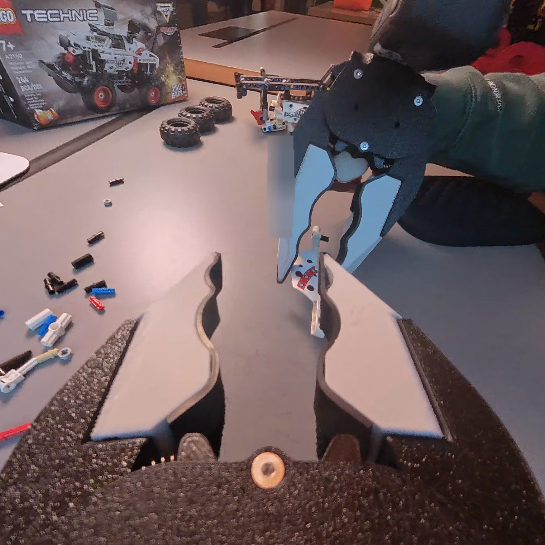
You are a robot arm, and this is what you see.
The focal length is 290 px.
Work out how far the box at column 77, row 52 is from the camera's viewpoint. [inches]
16.4in
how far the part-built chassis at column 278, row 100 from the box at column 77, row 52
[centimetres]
29.1cm
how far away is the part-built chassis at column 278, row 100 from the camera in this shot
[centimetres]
50.1cm
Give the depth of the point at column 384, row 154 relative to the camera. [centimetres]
20.2cm
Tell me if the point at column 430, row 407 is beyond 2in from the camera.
yep
